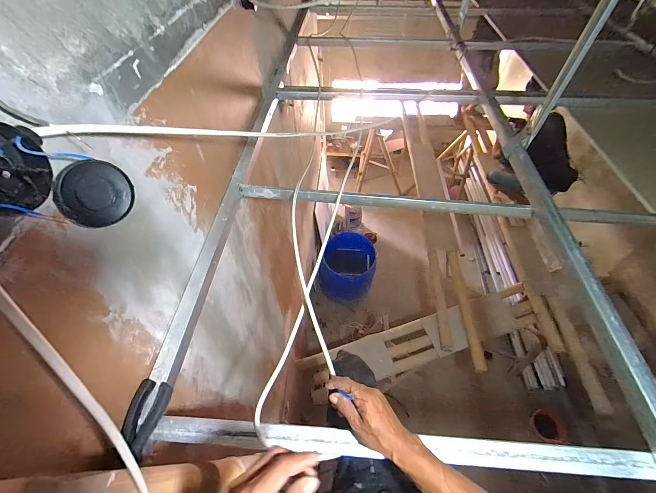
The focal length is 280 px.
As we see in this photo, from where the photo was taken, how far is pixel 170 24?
533mm

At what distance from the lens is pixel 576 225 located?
7.293ft

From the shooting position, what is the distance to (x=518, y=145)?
33.17 inches

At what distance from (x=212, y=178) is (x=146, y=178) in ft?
0.794

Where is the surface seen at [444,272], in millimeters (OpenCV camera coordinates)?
(934, 209, 2293)

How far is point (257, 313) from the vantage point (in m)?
1.189

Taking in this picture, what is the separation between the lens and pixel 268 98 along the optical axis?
110.3cm

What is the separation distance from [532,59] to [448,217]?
47.99 inches

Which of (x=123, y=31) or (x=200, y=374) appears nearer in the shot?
(x=123, y=31)

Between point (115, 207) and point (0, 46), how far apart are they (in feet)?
0.624

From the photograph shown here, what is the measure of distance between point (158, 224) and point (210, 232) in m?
0.191

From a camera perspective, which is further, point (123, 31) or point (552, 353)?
point (552, 353)

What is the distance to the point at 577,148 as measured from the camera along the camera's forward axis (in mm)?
1911

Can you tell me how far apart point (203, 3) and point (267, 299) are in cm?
103.3

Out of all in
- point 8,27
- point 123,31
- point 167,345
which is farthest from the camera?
point 167,345

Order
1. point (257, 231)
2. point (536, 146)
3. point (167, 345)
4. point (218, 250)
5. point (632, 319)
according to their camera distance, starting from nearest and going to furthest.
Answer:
point (167, 345) → point (218, 250) → point (257, 231) → point (632, 319) → point (536, 146)

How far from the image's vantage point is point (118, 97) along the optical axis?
0.427 metres

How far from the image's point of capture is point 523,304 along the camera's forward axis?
7.239 ft

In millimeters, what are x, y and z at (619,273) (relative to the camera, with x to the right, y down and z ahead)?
(1787, 164, 1747)

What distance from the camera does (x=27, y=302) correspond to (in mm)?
319

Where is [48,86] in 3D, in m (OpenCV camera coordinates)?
(-0.329, -0.188, 0.336)

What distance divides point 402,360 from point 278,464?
191.4 centimetres

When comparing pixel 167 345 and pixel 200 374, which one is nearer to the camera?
pixel 167 345
